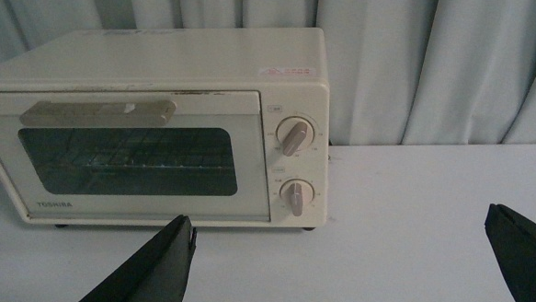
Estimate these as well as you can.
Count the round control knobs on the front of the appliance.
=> Two knobs
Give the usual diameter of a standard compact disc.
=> 12 centimetres
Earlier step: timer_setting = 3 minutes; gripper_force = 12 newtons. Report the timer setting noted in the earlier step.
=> The timer setting was 3 minutes.
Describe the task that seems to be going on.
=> The gripper seems to be getting ready to operate the toaster oven, perhaps by opening its door or turning a control.
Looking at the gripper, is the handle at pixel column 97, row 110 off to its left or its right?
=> left
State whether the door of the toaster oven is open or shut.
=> The toaster oven's door is shut.
